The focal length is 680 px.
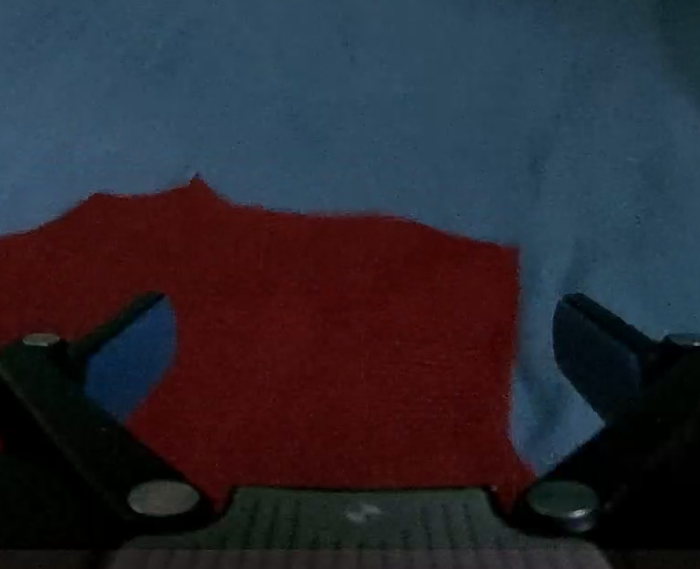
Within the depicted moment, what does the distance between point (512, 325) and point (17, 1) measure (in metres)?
0.944

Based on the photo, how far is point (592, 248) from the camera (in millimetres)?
346

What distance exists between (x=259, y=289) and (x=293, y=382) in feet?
0.234

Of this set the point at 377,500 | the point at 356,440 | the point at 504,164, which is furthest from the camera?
the point at 504,164

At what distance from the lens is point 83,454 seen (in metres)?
0.070

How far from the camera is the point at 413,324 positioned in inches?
13.05

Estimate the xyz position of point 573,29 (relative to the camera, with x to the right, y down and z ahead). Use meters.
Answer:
(0.192, -0.213, 0.530)

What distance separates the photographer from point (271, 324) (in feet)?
1.133

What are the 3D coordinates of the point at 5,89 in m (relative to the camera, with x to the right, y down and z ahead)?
(-0.382, -0.201, 0.659)

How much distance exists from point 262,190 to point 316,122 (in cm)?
8.5

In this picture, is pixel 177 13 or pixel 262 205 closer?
pixel 262 205

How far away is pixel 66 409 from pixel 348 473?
0.208m

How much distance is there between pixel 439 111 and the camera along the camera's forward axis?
0.474 meters

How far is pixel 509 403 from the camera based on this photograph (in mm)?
288

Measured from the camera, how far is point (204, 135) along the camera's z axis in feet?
1.662

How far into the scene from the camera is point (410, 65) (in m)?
0.534

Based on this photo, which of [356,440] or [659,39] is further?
[659,39]

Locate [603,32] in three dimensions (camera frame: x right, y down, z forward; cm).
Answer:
(21.4, -20.6, 51.4)

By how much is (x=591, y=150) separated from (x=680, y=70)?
0.417 feet

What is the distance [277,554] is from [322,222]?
0.352m

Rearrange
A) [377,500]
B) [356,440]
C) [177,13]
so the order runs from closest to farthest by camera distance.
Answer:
[377,500], [356,440], [177,13]

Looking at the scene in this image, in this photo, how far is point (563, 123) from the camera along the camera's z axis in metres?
0.434
